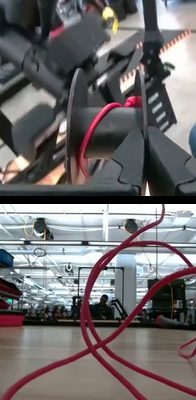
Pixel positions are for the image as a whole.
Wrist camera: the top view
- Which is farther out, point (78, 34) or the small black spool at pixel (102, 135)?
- point (78, 34)
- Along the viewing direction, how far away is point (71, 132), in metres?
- 0.113 m
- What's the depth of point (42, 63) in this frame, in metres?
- 0.256 m
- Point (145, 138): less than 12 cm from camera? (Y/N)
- Y
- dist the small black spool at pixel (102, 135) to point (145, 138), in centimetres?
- 3.2 cm
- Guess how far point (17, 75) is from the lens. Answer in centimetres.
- 102.8 cm
